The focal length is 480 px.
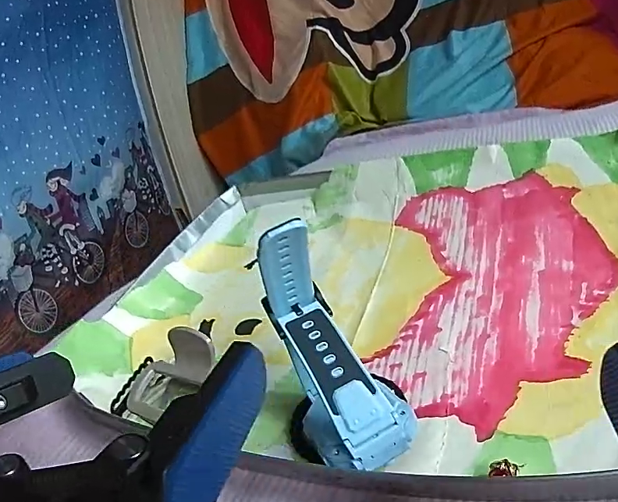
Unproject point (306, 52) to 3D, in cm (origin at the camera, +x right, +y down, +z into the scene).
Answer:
(-2.5, -53.2, 122.7)

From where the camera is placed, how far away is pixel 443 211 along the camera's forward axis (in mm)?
331

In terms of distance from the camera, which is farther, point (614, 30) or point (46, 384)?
point (614, 30)

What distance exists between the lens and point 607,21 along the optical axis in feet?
3.258

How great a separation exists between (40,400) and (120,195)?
1025 mm

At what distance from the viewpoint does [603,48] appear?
947 mm

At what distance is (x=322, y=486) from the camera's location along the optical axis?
18.7cm

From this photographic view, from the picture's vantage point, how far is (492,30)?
3.592 ft

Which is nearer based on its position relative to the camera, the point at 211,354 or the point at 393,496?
the point at 393,496

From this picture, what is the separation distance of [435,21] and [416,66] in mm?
166

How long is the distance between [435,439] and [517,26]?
1199mm

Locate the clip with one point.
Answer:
(173, 372)

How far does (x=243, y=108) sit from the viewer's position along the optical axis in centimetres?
133.6

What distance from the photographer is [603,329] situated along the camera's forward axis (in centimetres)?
20.5

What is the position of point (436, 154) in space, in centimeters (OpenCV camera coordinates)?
(9.6, -7.3, 35.1)

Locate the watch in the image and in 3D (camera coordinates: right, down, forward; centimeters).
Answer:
[346, 395], at (1.2, 5.5, 17.6)

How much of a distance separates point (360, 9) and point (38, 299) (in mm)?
1144

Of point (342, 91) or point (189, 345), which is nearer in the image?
point (189, 345)

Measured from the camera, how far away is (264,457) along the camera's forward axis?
0.182 metres
